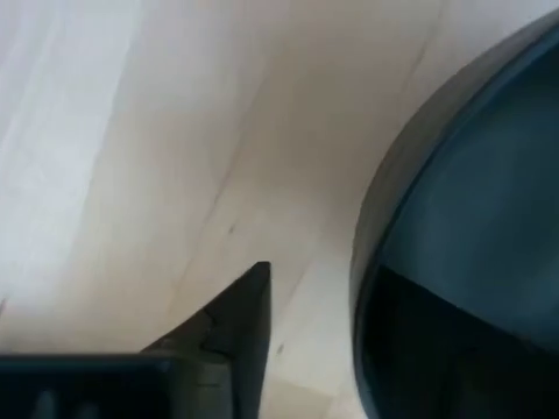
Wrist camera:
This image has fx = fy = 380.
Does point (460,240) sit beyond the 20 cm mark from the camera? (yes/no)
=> No
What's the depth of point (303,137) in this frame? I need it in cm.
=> Around 14.1 cm
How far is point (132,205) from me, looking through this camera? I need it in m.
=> Around 0.148 m
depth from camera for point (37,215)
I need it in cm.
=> Around 14.7 cm
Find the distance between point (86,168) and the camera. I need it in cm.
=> Around 14.1 cm
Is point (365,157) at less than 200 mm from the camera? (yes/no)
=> Yes
